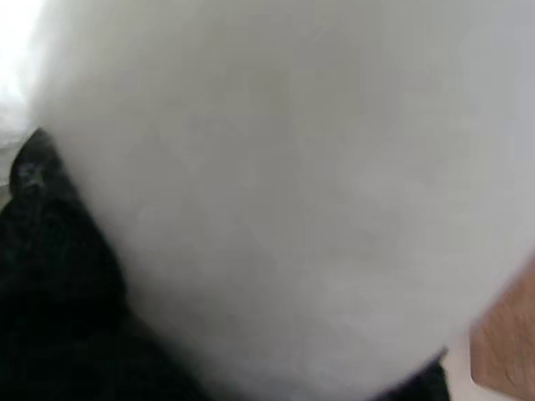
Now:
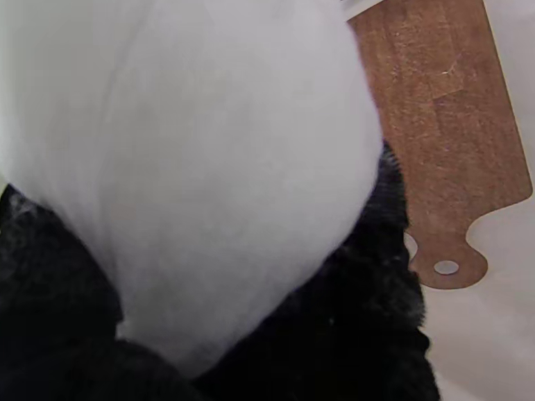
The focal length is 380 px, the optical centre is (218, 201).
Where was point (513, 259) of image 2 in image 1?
out of view
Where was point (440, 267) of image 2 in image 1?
out of view
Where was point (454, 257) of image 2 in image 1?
out of view
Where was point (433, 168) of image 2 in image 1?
out of view
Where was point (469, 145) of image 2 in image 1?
out of view
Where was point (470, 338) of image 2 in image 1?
out of view
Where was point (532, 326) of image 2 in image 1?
out of view
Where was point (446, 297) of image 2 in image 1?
out of view
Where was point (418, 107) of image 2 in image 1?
out of view
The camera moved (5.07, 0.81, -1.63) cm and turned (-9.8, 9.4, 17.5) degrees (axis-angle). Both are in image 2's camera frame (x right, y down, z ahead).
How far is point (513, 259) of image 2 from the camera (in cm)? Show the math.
Match in image 1: out of view, so can't triangulate
Depth ~ 33.3 cm
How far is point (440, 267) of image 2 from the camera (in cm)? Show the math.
Match in image 1: out of view, so can't triangulate
Depth ~ 37.1 cm
